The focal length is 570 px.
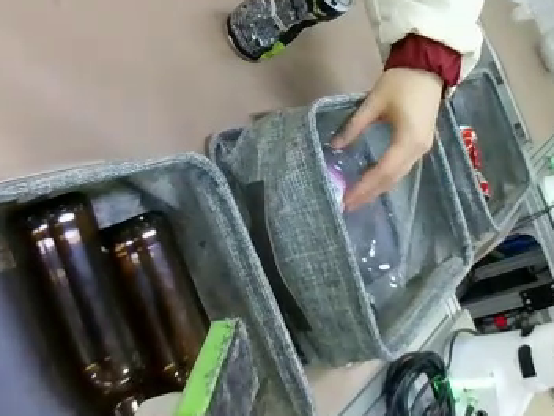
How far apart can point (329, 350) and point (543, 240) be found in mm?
1607

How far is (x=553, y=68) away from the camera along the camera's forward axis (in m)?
2.41

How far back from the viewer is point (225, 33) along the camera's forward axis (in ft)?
1.82

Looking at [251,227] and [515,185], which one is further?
[515,185]

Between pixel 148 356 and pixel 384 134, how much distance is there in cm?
42.1

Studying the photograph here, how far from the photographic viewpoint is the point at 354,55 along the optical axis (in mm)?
747

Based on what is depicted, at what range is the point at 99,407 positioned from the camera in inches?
12.20

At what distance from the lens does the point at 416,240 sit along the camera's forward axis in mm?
664

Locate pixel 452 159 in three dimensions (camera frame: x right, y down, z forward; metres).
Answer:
(0.221, -0.059, 0.695)

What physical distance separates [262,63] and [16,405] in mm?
415

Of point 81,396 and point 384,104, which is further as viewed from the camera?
point 384,104

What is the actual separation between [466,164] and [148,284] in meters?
0.48

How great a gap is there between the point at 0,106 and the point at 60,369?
6.96 inches

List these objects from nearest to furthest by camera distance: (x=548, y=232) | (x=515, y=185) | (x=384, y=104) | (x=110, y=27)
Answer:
1. (x=110, y=27)
2. (x=384, y=104)
3. (x=515, y=185)
4. (x=548, y=232)

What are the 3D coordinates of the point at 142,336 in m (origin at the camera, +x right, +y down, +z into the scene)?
(-0.083, 0.080, 0.343)

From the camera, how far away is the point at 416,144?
49.9 cm

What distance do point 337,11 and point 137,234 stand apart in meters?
0.28

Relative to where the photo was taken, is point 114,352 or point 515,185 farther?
point 515,185

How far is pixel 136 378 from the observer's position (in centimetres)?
31.8

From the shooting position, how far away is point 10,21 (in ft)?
1.21

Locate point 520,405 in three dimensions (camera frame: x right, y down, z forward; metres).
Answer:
(0.428, 0.358, 0.914)

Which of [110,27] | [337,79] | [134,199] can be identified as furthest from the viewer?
[337,79]

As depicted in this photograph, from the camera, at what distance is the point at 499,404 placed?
88.1cm
